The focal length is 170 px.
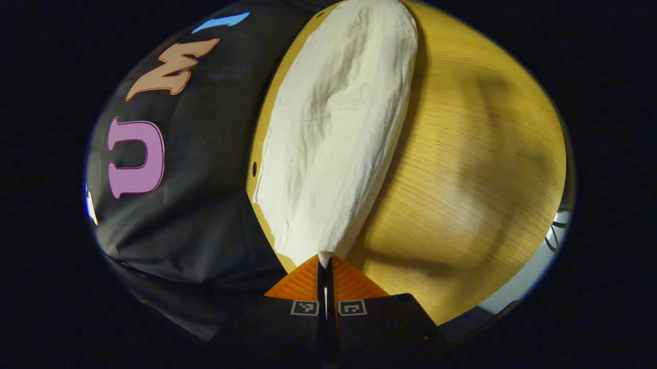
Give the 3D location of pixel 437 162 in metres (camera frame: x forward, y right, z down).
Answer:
(0.103, 0.082, -0.021)

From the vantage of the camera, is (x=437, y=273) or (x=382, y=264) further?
(x=382, y=264)

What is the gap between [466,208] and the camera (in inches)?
3.32

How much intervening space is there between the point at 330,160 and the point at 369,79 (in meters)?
0.122

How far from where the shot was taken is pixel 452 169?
9.3cm

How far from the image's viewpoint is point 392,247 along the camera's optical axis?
0.440ft

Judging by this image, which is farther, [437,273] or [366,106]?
[366,106]

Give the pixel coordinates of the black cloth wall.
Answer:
[205,169]

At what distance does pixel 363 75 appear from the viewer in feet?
0.484

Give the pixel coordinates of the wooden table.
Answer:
(462,169)

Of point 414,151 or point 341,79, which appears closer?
point 414,151

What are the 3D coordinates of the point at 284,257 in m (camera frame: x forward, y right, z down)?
(0.316, -0.095, 0.173)

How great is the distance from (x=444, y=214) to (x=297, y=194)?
0.671 ft

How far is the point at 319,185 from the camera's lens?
0.214m

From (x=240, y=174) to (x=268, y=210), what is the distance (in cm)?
37.5

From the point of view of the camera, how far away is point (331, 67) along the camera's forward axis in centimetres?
15.7

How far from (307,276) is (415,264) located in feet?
0.302

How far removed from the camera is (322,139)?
0.681ft

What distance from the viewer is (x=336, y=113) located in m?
0.185
